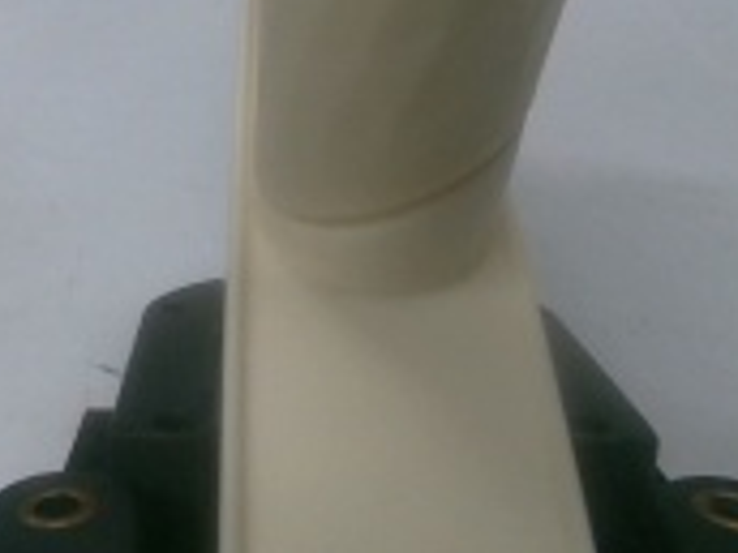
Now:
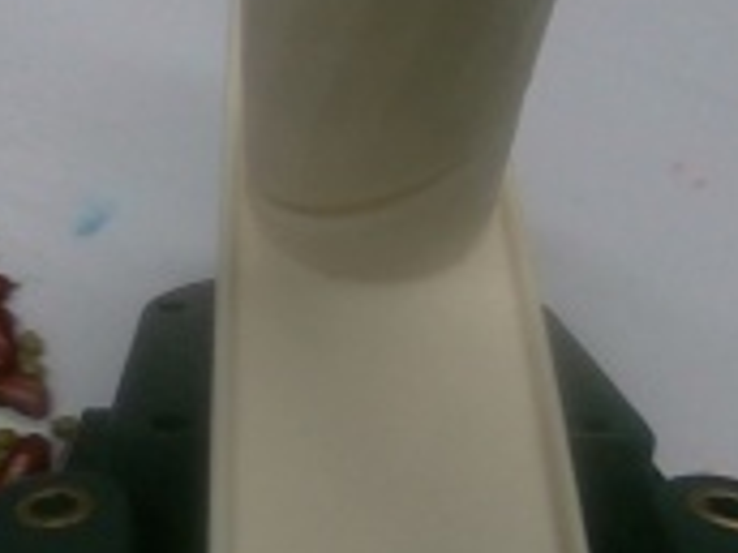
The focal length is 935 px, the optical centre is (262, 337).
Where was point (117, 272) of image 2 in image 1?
hidden
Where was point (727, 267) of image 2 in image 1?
out of view
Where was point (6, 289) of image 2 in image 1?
hidden
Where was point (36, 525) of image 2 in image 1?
on the gripper
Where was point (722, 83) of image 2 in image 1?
out of view
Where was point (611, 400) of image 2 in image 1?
on the gripper
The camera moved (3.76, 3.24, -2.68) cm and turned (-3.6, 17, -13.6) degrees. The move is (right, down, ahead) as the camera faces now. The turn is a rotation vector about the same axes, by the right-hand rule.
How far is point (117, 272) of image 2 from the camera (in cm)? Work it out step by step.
In image 1: hidden, so can't triangulate
Depth by eye ≈ 18.9 cm
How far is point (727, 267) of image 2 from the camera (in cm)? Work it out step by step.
In image 1: out of view, so can't triangulate
Depth by eye ≈ 20.3 cm
